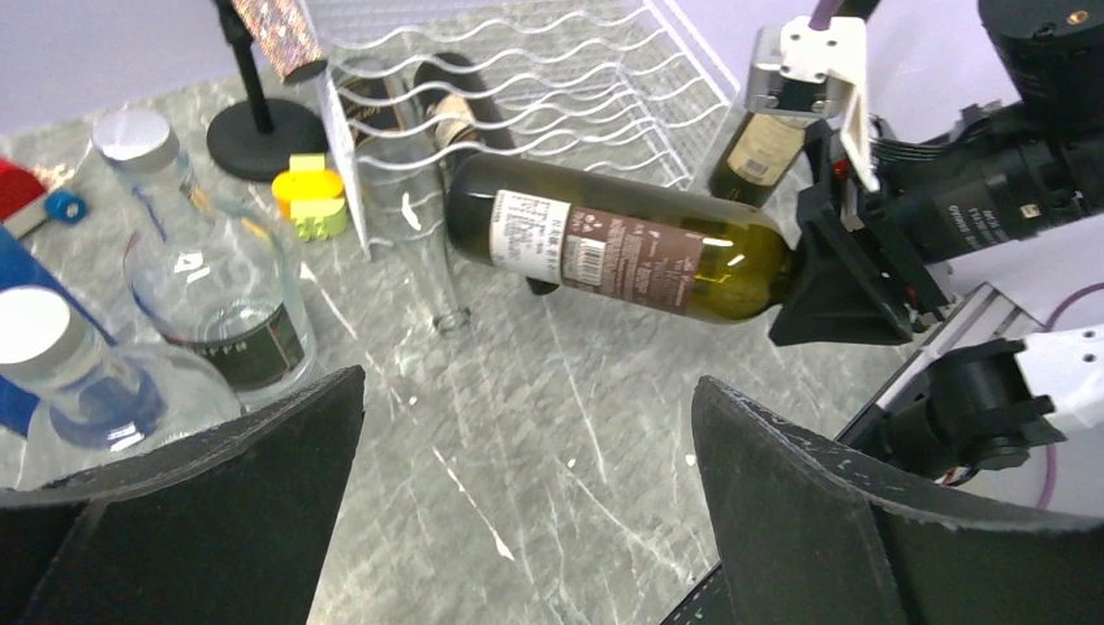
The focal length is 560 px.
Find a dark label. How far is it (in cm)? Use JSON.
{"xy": [630, 257], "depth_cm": 32.2}
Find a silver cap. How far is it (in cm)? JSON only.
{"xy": [136, 142], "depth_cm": 26.3}
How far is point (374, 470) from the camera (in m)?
0.438
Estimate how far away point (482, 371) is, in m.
0.498
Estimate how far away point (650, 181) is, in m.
0.664
